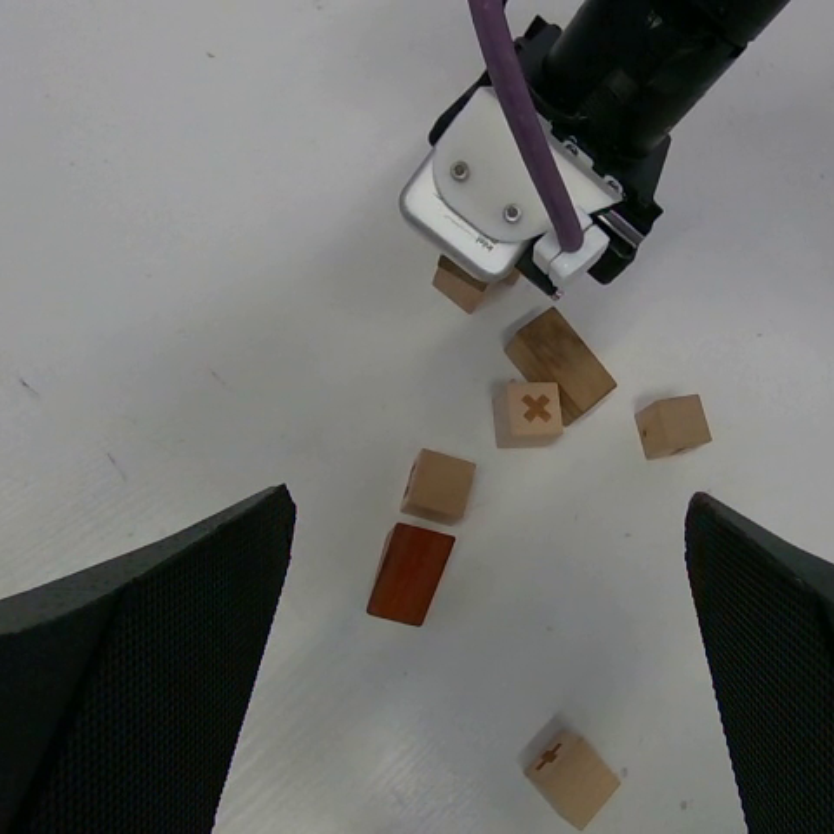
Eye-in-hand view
| straight-line distance the tan cube seen at x=671, y=424 to the dark brown block seen at x=416, y=555 | 16.4 cm |
| the tan cube seen at x=671, y=424 aperture needed | 3.8 cm |
| more distant of the tan cube seen at x=671, y=424 / the dark brown block seen at x=416, y=555 | The tan cube |
| the dark brown block seen at x=416, y=555 width | 2.9 cm |
